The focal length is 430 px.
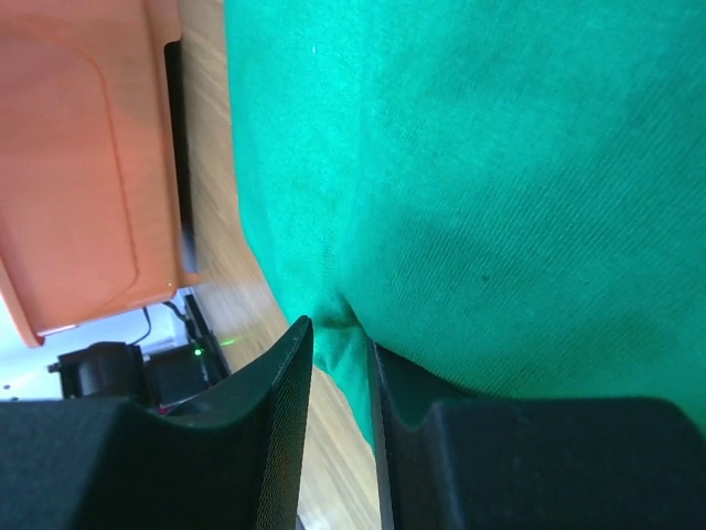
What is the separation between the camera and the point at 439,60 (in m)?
0.093

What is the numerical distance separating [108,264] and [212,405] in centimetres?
39.8

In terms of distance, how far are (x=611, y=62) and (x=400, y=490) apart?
0.239 feet

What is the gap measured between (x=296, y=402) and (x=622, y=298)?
0.255 ft

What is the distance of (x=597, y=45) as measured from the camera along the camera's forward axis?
69mm

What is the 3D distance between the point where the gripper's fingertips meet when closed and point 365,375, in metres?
0.020

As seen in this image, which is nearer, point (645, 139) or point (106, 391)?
point (645, 139)

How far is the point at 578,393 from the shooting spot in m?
0.085

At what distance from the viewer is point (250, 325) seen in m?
0.337

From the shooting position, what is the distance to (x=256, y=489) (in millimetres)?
70

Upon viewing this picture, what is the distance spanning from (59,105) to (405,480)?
14.66 inches

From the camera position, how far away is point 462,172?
0.305ft

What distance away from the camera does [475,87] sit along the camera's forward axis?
0.088 m

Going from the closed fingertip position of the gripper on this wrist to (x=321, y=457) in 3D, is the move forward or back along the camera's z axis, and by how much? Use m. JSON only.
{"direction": "forward", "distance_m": 0.113}

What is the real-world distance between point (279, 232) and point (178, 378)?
365 mm

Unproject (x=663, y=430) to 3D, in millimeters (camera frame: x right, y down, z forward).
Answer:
(24, 12, 33)

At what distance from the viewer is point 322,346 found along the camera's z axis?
16.1 centimetres

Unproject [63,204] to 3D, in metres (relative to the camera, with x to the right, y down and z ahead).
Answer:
(-0.243, -0.052, 0.355)

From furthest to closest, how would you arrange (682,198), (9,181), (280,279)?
(9,181), (280,279), (682,198)

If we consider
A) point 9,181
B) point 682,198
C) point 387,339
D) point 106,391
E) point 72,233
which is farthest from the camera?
point 106,391

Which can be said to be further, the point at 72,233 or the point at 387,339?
the point at 72,233

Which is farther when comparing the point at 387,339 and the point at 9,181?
the point at 9,181

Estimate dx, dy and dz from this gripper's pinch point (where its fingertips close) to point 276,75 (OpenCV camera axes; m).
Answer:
(-0.024, -0.091, 0.011)

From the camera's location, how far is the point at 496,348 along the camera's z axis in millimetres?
96

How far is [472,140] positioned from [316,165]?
0.073m

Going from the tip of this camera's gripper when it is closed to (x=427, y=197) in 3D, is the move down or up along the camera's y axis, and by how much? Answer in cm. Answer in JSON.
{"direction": "up", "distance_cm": 3.6}

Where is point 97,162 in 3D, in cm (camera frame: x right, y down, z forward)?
(-21.2, -8.6, 35.2)
